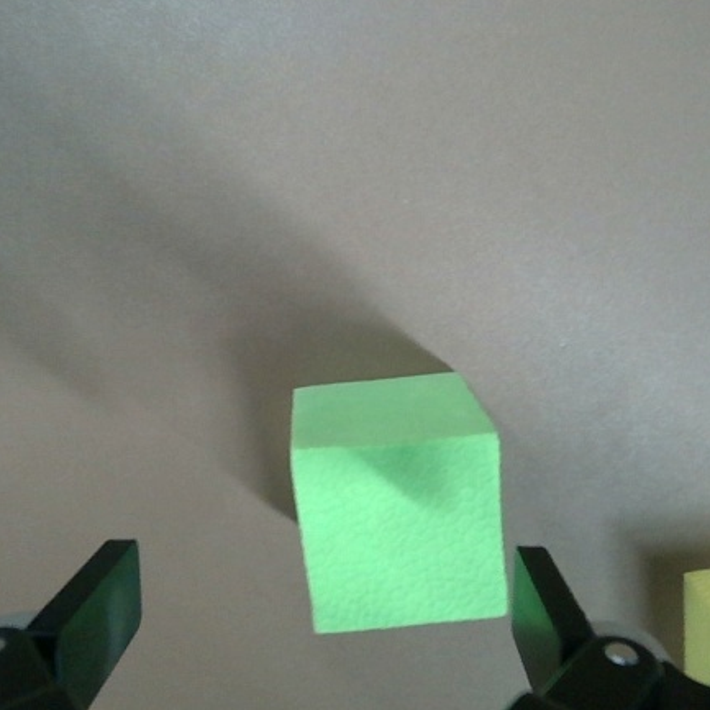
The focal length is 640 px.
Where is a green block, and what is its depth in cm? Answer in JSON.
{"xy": [397, 456], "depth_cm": 17.6}
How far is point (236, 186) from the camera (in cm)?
21.5
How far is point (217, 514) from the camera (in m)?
0.242
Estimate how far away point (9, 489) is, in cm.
23.6
